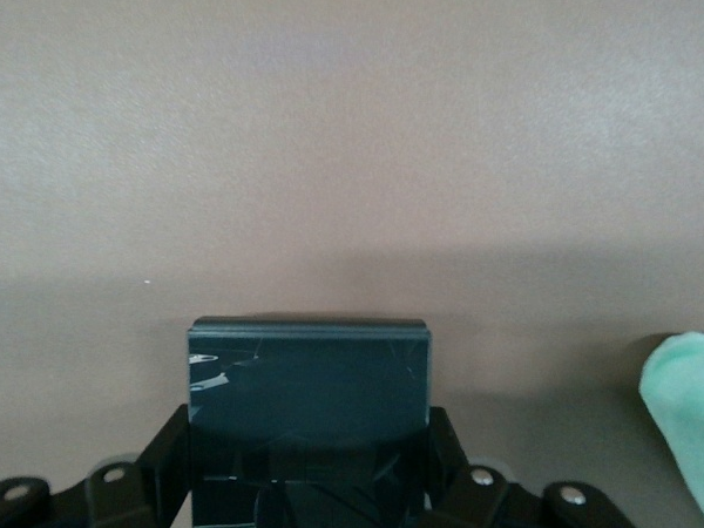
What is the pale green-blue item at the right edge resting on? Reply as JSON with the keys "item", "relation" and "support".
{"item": "pale green-blue item", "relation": "on", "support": "pale smooth surface"}
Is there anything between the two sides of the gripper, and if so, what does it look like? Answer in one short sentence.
Yes, a dark, glossy object sits between the two sides of the gripper.
What's the distance to the surface at (697, 106) from the camera position?
About 6 inches
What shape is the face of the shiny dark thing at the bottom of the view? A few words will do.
Roughly rectangular, with rounded top corners
